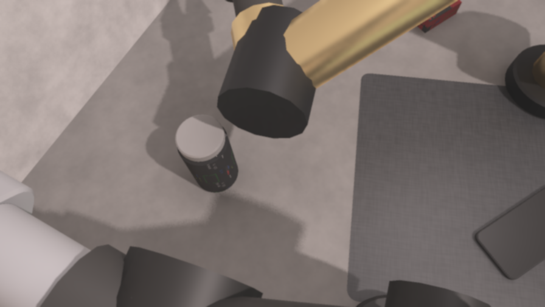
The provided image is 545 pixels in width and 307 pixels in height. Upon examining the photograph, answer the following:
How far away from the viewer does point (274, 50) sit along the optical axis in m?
0.397

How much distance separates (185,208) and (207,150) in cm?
15.2

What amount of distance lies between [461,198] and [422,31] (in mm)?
334

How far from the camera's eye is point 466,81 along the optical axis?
674 mm

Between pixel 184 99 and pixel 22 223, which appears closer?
pixel 22 223

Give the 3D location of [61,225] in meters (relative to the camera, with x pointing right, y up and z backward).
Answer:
(-0.331, -0.113, -0.597)

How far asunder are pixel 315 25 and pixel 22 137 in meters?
0.495

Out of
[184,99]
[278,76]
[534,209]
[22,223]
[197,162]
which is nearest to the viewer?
[22,223]

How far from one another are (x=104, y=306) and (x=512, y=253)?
21.50 inches

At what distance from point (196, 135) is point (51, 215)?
298 mm

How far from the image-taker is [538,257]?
1.758ft

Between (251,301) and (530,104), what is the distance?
2.044 feet

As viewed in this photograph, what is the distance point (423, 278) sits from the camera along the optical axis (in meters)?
0.539

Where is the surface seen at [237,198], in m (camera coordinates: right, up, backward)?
(-0.055, -0.071, -0.603)

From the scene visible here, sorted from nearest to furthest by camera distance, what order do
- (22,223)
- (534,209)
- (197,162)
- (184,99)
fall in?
(22,223), (197,162), (534,209), (184,99)

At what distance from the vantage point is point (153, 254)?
0.727 ft

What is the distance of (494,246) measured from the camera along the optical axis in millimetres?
545

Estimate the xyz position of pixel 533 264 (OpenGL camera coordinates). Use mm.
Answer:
(365, -155, -532)

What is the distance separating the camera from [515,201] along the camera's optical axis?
1.900 feet

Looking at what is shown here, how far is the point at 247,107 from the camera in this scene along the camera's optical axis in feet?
1.360

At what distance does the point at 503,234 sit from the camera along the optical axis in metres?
0.551

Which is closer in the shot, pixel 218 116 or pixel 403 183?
pixel 403 183

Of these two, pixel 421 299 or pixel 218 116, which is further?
pixel 218 116
